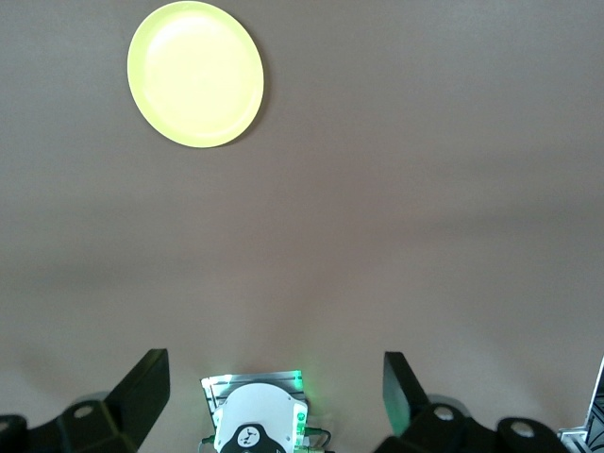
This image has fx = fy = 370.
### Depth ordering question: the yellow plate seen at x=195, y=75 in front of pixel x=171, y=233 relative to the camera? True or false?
true

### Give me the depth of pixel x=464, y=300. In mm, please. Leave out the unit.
646

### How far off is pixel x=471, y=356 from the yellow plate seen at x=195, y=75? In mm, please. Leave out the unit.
682

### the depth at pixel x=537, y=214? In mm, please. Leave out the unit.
585

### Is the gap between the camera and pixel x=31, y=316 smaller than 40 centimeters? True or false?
false

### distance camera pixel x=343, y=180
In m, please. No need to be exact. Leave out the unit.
0.57

